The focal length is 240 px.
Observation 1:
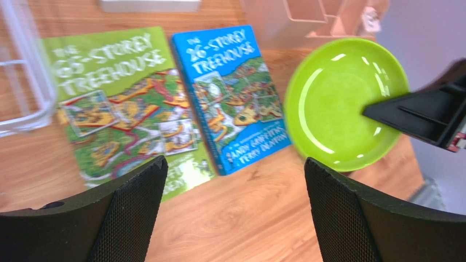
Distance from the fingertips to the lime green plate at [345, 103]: 19.8 cm.
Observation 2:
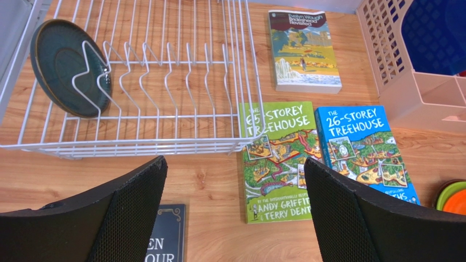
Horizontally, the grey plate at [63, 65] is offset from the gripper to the left.
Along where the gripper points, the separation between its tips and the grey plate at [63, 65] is 20.3 cm.
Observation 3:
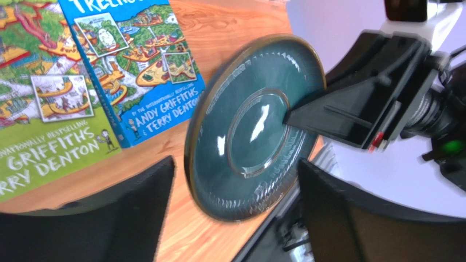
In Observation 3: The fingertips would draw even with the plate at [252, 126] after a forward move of 3.0 cm.
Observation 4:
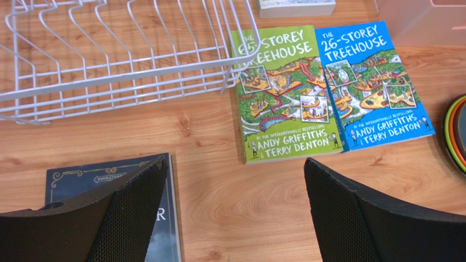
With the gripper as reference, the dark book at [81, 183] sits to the left.
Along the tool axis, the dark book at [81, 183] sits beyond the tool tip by 4.8 cm.
